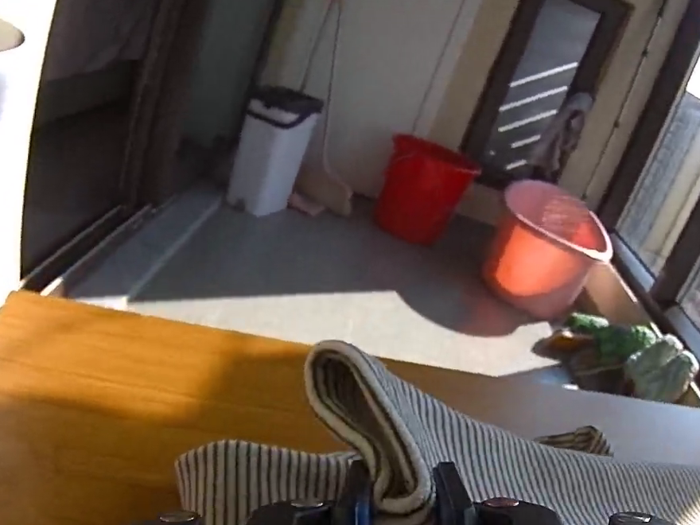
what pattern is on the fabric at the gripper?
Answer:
It has narrow dark and light stripes.
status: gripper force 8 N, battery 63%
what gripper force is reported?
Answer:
8 N
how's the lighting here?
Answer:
Strong sunlight hits part of the floor, leaving other areas in deep shadow.
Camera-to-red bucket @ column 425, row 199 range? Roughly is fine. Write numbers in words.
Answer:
Seven feet.
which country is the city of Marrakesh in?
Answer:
Morocco
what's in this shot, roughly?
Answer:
A gripper holds a striped cloth over a wooden surface, with buckets, a bin and some leafy greens on a sunlit floor beyond.
